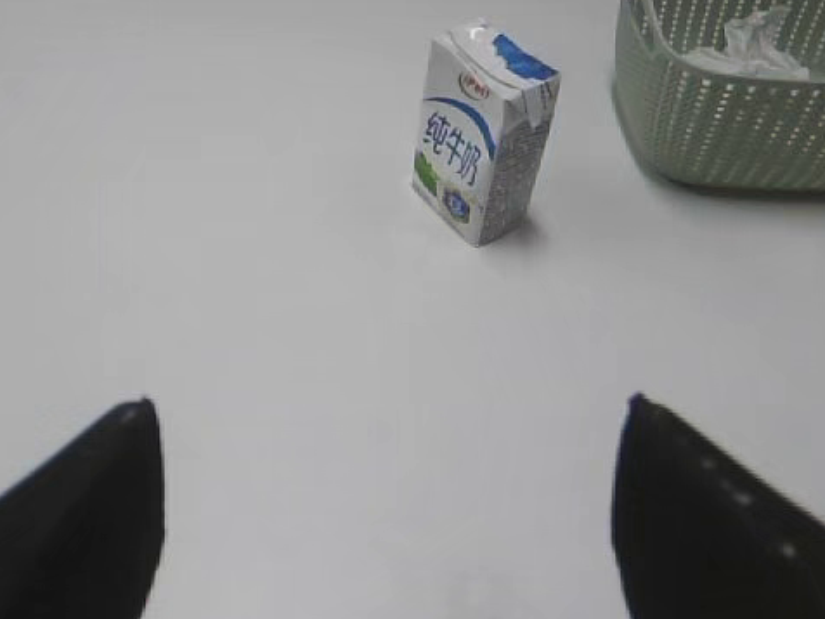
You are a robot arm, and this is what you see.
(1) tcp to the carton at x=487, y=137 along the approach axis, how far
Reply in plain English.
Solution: 325 mm in the pointing direction.
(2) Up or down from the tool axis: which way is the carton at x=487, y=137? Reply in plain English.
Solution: Shift down.
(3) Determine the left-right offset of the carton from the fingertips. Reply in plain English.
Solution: Just about 55 mm right.
